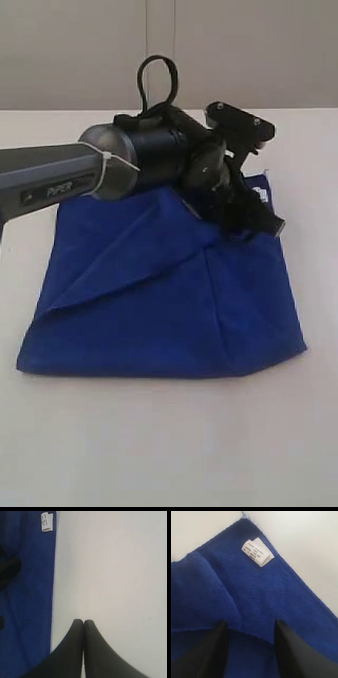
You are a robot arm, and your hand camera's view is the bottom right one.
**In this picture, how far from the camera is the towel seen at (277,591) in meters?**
0.143 meters

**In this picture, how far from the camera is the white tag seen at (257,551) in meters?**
0.150 meters

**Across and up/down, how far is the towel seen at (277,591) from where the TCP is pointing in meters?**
Right: 0.023 meters / up: 0.018 meters

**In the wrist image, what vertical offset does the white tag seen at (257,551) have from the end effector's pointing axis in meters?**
Up: 0.048 meters

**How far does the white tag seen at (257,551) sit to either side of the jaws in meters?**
Right: 0.007 meters

